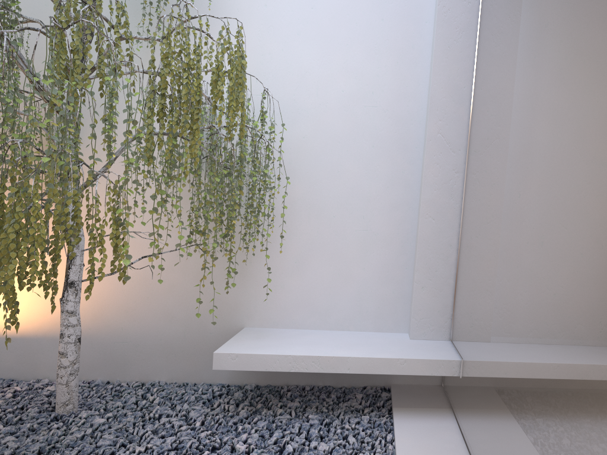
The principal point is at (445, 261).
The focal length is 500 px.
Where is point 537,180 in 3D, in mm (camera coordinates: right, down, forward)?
(342, -296, 1841)

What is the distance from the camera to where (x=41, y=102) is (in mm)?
3255

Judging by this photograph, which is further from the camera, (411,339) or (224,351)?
(411,339)

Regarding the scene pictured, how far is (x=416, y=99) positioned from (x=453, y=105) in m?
0.31

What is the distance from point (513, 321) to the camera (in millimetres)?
2016

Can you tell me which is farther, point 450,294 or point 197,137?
point 450,294

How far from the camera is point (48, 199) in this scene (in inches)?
74.6

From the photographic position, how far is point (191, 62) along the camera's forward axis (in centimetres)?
224

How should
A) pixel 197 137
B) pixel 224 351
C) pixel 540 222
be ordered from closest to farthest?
pixel 540 222
pixel 197 137
pixel 224 351

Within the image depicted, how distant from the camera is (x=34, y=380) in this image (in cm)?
339

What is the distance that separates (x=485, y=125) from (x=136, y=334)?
2.73 metres

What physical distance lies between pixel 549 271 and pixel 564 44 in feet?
2.49

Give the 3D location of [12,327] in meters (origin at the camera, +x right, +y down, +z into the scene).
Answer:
(-2.89, 0.45, 3.34)

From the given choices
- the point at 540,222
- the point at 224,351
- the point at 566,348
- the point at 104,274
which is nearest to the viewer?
the point at 566,348

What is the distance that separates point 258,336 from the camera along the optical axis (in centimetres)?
330

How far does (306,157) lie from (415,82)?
933mm

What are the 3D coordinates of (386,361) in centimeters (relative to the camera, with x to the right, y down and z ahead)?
(-34, 60, 300)

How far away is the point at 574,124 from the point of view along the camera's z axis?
5.02ft

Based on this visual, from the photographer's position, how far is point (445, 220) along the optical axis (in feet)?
11.4

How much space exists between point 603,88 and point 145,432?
9.26 feet

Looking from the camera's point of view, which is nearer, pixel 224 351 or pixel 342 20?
pixel 224 351

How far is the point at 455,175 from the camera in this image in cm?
346

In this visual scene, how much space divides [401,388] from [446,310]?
664mm
